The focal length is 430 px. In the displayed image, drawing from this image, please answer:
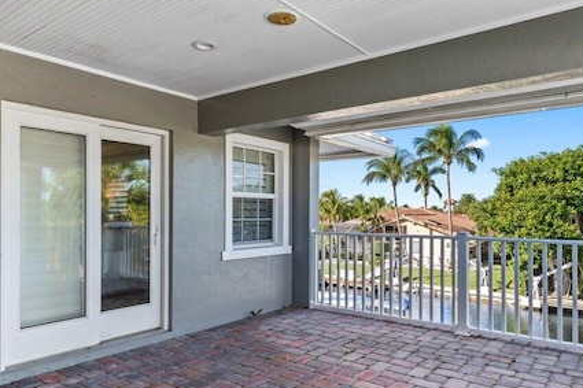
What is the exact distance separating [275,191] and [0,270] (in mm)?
3417

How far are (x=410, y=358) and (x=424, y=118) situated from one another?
8.28ft

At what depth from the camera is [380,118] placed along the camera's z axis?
4929mm

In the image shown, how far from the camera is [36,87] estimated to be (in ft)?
11.9

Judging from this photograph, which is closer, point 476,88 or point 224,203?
point 476,88

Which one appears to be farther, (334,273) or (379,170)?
(379,170)

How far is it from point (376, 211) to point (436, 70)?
91.3ft

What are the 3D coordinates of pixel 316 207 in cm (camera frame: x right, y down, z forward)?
(36, 20, 617)

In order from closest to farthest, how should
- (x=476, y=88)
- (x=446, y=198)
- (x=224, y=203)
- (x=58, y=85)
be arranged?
(x=476, y=88) < (x=58, y=85) < (x=224, y=203) < (x=446, y=198)

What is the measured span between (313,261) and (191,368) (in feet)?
8.62

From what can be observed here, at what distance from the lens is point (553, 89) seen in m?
3.86

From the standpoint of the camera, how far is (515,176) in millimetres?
18712

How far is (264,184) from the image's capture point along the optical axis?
19.5ft

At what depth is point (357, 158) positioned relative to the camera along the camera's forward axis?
728cm

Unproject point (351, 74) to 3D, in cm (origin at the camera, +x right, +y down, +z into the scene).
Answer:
(51, -99, 360)

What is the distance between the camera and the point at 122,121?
4200 millimetres

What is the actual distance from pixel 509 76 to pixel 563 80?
421 millimetres

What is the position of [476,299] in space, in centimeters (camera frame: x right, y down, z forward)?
(205, 117, 464)

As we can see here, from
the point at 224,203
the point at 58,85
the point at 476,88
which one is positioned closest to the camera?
the point at 476,88

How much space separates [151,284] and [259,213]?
6.09 ft

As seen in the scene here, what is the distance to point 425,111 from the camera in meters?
4.63

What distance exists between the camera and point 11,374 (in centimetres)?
340

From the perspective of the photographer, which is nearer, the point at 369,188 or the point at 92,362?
the point at 92,362
